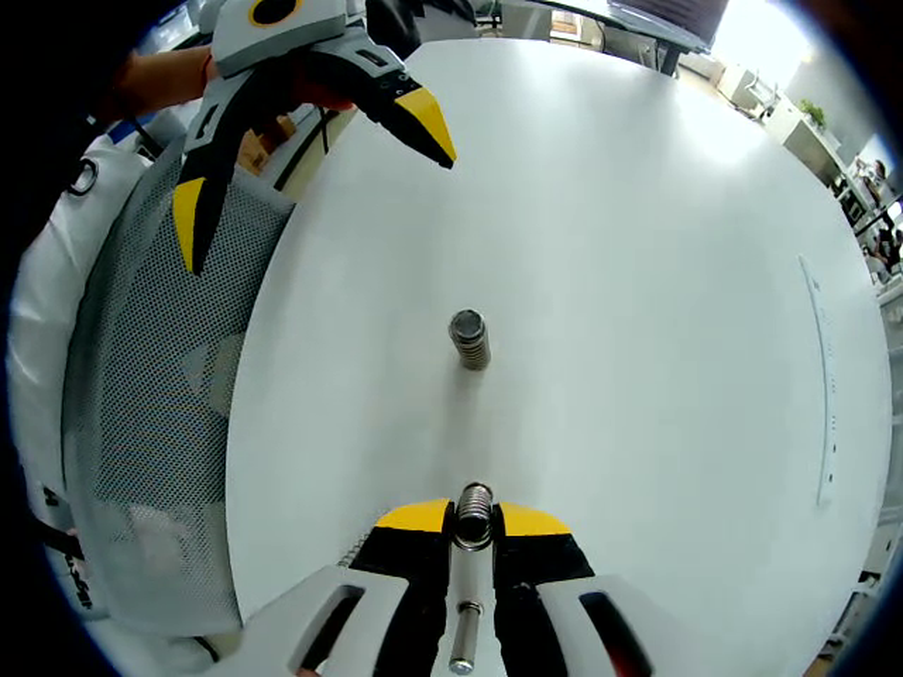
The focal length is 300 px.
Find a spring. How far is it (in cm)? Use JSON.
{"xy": [469, 332], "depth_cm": 11.5}
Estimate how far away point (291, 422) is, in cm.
17.1
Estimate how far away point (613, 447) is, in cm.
15.3
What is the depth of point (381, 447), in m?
0.163
